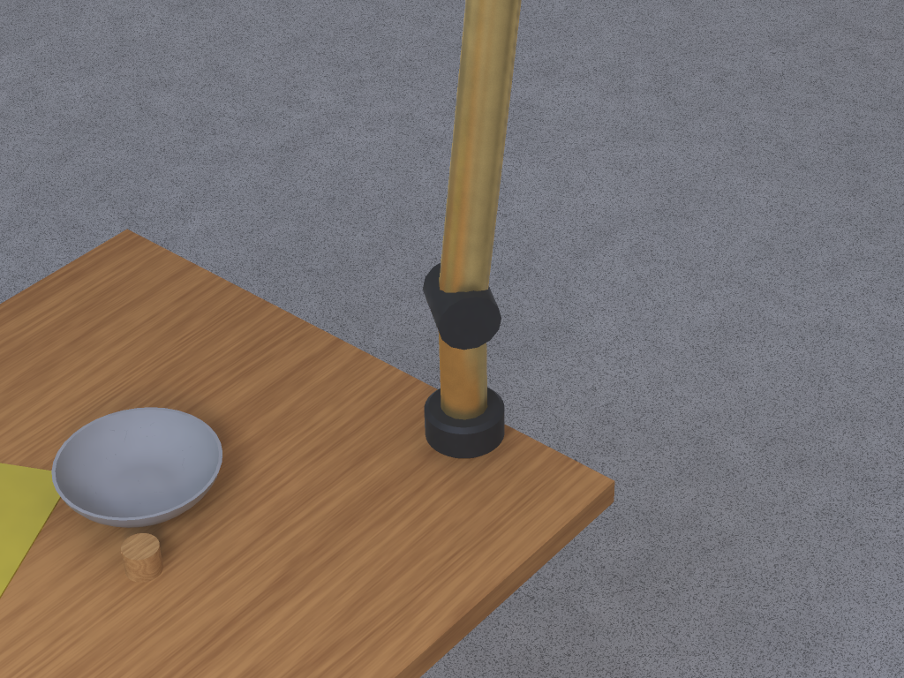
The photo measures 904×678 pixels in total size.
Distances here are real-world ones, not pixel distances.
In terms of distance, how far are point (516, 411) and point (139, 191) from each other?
2.889 feet

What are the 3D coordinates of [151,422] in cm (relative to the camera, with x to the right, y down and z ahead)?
(-25.8, 7.2, 154.5)

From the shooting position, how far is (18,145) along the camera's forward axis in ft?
10.646

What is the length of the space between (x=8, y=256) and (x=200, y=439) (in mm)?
1545

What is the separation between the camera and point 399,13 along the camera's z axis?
361.2cm

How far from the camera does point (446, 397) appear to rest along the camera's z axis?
1516mm

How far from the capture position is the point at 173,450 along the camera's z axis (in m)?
1.538

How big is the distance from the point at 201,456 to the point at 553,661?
0.848 metres

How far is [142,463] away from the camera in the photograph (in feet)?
5.032

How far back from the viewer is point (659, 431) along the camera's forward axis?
101.59 inches

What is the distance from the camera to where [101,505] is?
149.4 cm

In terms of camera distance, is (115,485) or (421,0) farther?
(421,0)

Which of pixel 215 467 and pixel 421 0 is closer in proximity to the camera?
pixel 215 467

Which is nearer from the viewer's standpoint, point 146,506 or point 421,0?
point 146,506

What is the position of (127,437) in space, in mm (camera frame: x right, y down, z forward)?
(-278, 84, 1543)

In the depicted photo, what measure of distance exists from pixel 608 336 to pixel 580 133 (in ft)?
1.959

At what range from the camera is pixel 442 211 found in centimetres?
304.3
